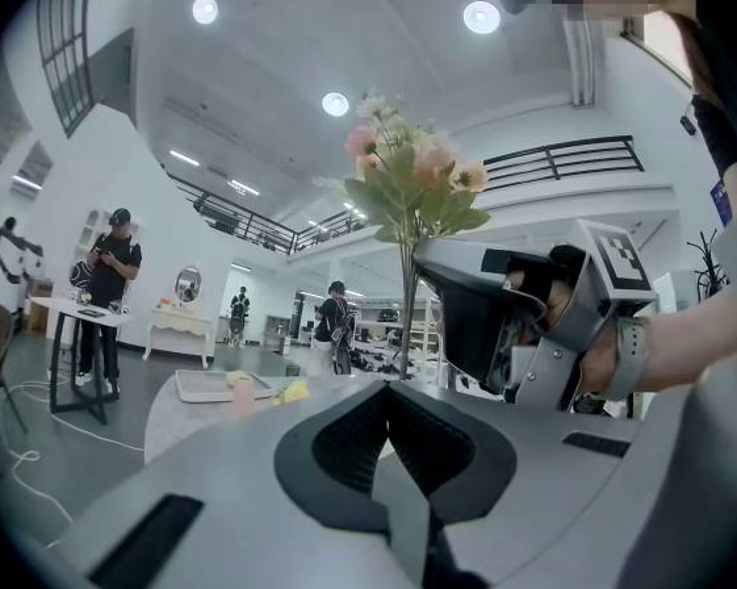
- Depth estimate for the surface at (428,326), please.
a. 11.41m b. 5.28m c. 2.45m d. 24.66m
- c. 2.45m
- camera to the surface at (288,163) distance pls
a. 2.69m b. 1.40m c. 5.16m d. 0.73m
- c. 5.16m
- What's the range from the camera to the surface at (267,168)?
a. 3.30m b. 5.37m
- b. 5.37m
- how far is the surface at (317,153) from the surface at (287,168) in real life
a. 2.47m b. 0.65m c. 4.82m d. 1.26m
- d. 1.26m
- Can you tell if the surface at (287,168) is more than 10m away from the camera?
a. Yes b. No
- b. No
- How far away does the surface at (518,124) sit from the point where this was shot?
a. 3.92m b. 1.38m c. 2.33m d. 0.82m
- c. 2.33m
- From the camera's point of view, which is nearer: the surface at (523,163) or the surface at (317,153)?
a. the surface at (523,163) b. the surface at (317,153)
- a. the surface at (523,163)
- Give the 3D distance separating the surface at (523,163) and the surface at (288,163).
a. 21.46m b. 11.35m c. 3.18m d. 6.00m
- d. 6.00m
